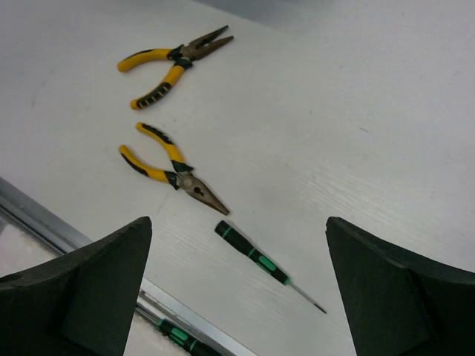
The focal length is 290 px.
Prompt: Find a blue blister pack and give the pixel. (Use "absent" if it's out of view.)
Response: absent

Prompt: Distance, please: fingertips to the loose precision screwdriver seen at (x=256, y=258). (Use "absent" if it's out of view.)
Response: approx 17.7 cm

